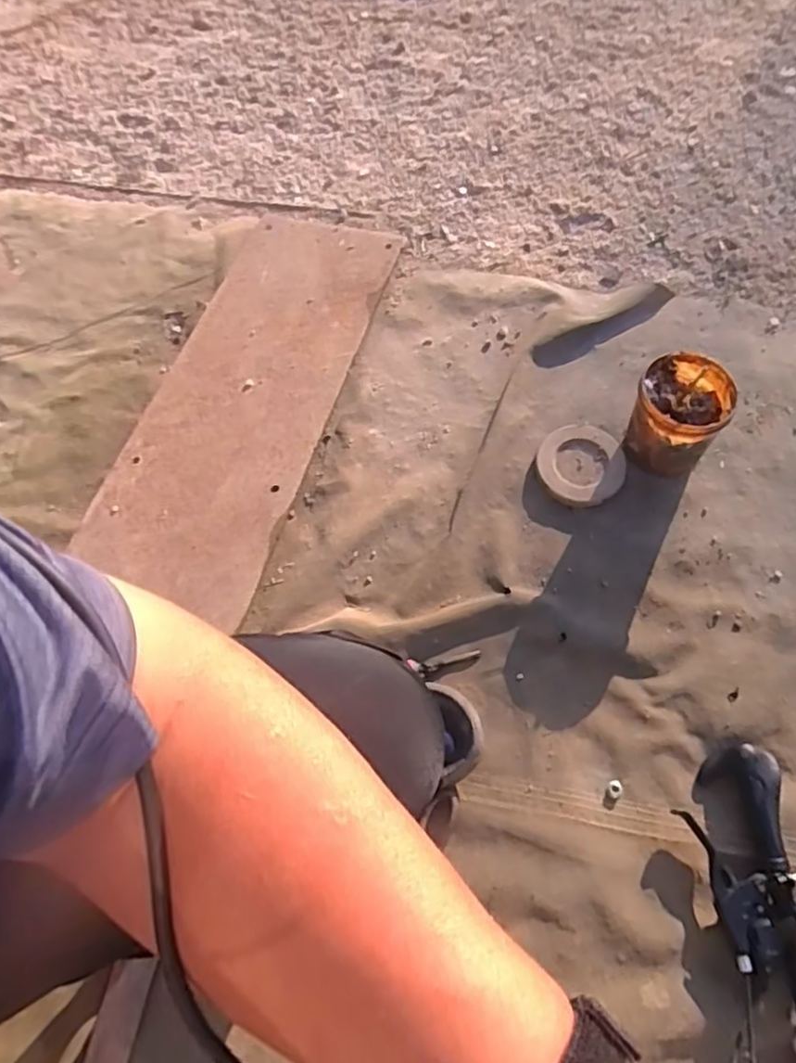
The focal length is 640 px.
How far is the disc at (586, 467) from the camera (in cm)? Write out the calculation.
Opposite edges: (534, 466), (626, 466)
Real size ≈ 13.0 cm
Size in the image = 626 − 534 = 92 px
Depth = focal length × real size / size in the image = 640 × 13.0 / 92 = 90.4 cm
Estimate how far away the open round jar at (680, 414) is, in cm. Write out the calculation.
Opposite edges: (698, 354), (665, 476)
Real size ≈ 17.1 cm
Size in the image = √((698 − 665)² + (476 − 354)²) = 126 px
Depth = focal length × real size / size in the image = 640 × 17.1 / 126 = 86.9 cm
